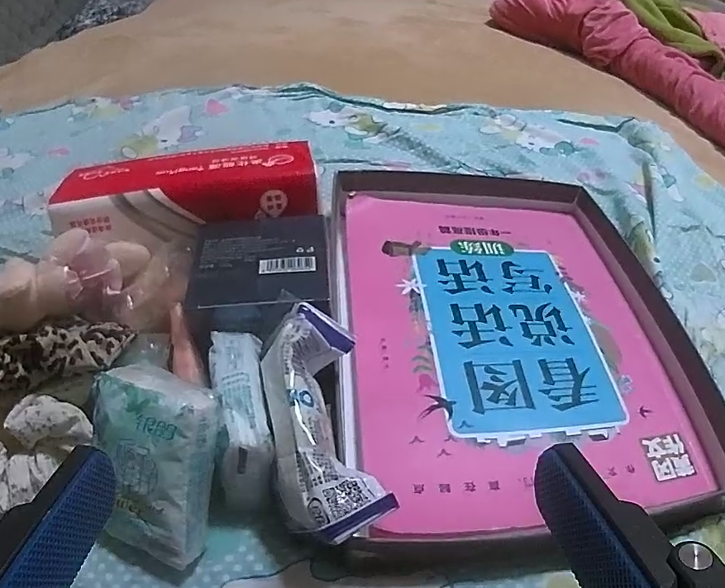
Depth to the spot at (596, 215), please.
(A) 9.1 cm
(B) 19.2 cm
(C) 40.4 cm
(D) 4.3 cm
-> C
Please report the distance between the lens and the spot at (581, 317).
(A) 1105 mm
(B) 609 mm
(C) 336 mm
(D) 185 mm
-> C
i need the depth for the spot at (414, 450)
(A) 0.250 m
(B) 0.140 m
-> A
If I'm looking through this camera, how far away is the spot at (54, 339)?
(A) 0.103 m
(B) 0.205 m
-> B
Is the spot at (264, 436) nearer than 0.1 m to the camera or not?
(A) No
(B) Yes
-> A
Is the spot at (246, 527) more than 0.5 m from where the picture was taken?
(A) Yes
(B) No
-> B
